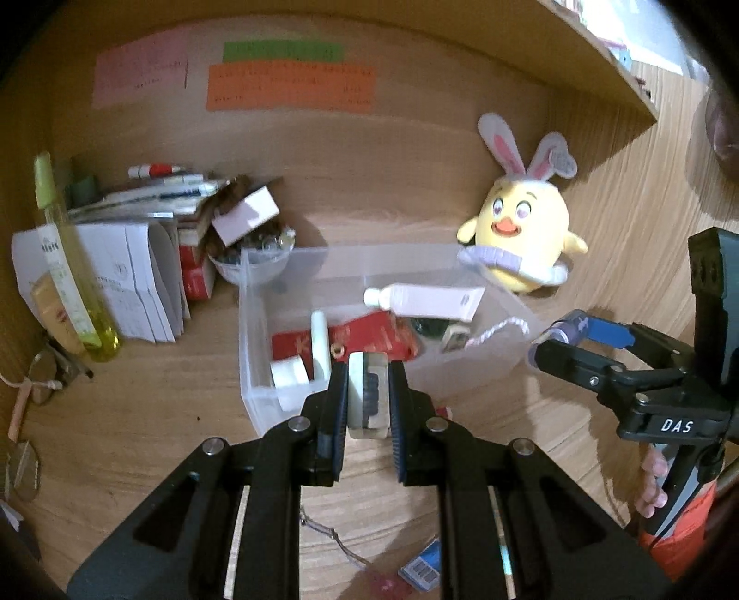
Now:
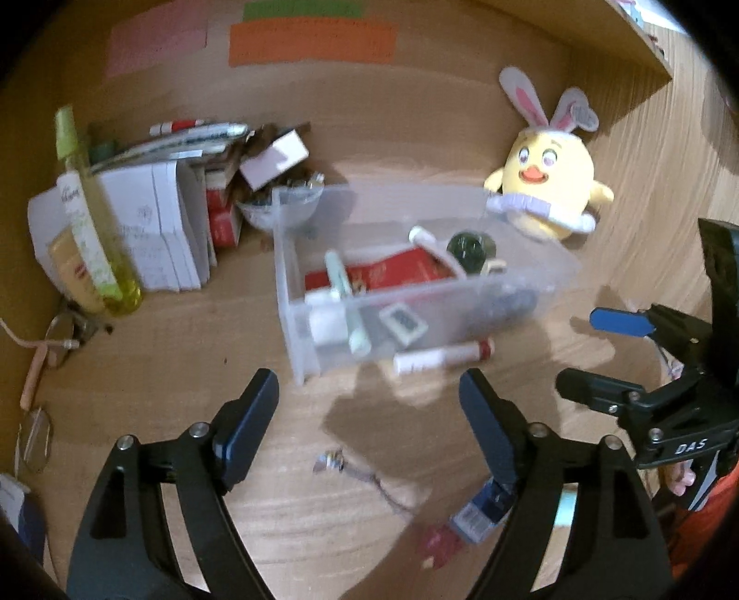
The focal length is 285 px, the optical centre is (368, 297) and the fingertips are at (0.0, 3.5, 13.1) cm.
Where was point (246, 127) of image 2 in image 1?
[218, 184]
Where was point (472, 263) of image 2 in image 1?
[435, 326]
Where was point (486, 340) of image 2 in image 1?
[445, 408]
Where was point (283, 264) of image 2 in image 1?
[246, 334]
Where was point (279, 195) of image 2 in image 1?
[248, 256]
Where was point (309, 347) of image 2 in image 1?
[271, 413]
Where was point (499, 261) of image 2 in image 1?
[461, 327]
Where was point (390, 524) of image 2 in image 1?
[347, 572]
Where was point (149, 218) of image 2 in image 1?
[125, 275]
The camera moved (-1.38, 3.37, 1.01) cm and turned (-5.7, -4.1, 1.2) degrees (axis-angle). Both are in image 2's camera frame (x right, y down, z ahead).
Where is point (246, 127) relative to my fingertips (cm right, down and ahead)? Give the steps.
In image 1: (218, 184)
Lens distortion: too large to triangulate
Depth: about 21.3 cm
Right of the camera: about -11.5 cm
Down from the camera: about -15.9 cm
From the fingertips = (right, down, depth) - fingertips = (-11.5, -15.9, 21.3) - (0.0, 3.5, 13.1) = (-11.5, -19.4, 8.2) cm
Between the fingers? no
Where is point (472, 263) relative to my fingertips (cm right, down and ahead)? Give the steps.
In image 1: (435, 326)
Lens distortion: too large to triangulate
Depth: about 25.2 cm
Right of the camera: about 9.6 cm
Down from the camera: about -3.2 cm
From the fingertips = (right, down, depth) - fingertips = (9.6, -3.2, 25.2) - (0.0, 3.5, 13.1) = (9.6, -6.7, 12.1) cm
Between the fingers? no
